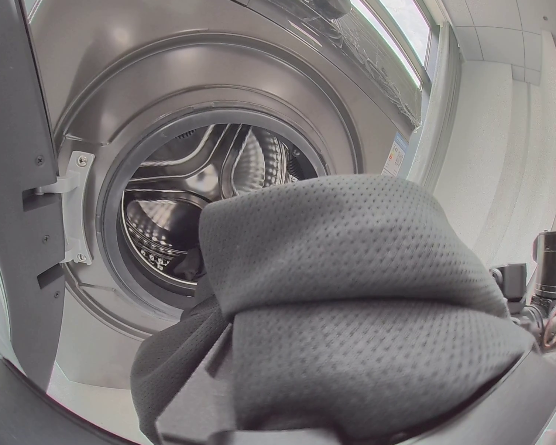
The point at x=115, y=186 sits 15 cm from the camera.
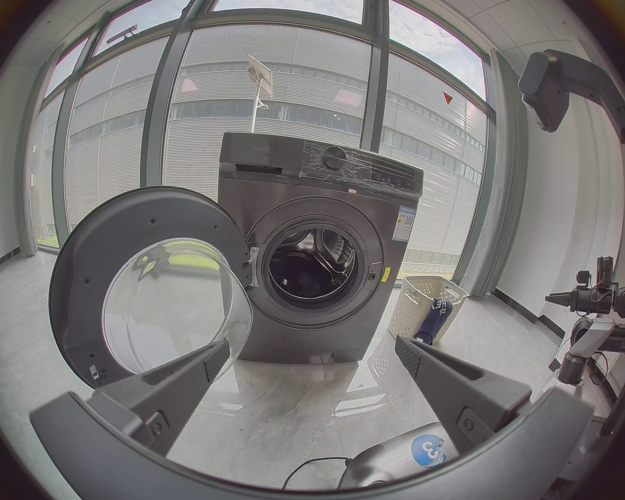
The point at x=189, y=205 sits 26 cm from the camera.
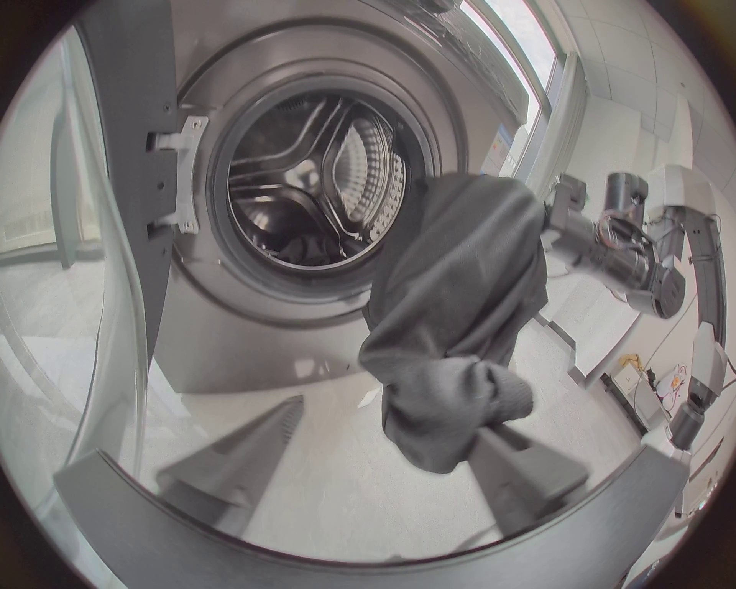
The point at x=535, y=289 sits 15 cm from the camera.
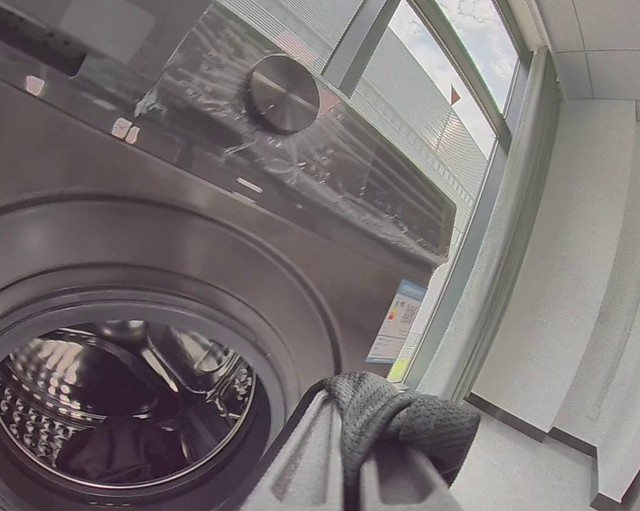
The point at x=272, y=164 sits 22 cm from the camera.
